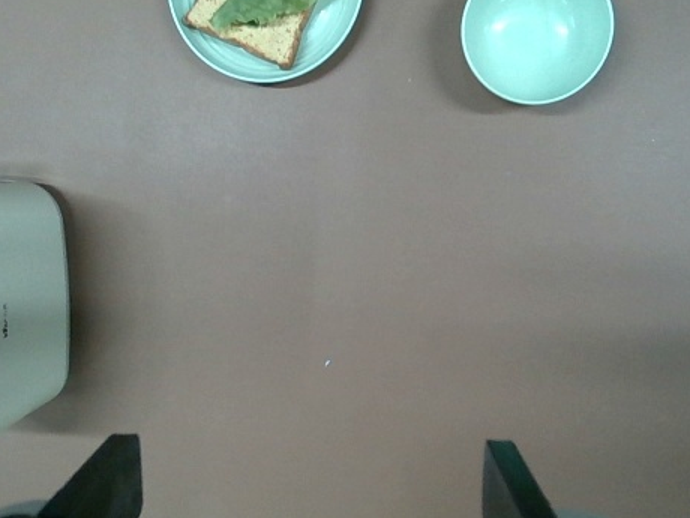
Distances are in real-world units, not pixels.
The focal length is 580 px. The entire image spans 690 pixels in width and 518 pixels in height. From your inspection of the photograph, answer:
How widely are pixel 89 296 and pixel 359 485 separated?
1.206ft

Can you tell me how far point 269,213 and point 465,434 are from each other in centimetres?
31.8

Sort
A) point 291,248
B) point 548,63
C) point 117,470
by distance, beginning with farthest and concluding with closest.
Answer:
point 291,248, point 548,63, point 117,470

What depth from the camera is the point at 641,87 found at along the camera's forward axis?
1.857ft

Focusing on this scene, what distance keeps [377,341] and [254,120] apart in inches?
10.50

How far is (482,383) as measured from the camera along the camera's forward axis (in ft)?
2.035

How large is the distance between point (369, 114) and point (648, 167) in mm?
285

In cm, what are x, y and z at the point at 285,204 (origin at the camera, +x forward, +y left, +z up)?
(61.5, 6.3, 5.7)

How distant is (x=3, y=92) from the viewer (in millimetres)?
628

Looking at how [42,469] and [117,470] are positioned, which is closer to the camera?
[117,470]

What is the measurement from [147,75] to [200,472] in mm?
442

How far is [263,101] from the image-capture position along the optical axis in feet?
1.979

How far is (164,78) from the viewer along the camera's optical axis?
0.610 m

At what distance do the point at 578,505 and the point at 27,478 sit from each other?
2.069ft

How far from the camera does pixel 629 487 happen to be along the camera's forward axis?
620mm

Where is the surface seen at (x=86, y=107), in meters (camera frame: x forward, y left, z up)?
(0.622, 0.278, 0.163)

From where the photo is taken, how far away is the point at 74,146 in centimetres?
62.9

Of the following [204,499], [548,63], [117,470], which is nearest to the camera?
[117,470]

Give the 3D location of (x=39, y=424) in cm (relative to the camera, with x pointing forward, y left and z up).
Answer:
(67.7, 35.5, -19.2)

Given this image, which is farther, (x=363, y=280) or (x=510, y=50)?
(x=363, y=280)

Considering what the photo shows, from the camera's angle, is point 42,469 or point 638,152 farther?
point 42,469

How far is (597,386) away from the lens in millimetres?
609

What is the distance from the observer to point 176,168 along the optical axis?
621 mm
